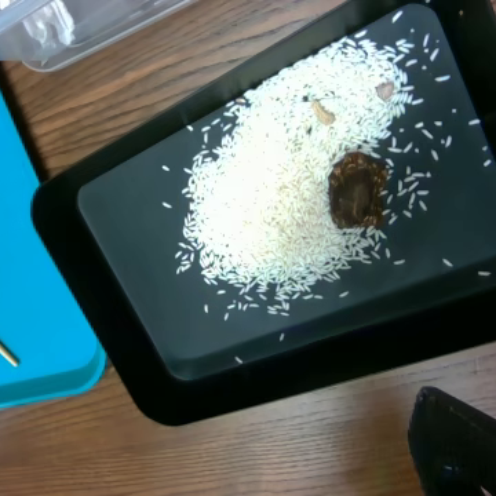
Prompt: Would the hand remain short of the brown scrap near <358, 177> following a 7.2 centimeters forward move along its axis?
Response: Yes

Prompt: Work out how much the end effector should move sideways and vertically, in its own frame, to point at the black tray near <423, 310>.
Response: 13.9 centimeters to the right; 7.8 centimeters down

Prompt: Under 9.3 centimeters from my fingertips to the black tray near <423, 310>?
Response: No

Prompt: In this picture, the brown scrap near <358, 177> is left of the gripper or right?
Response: Right

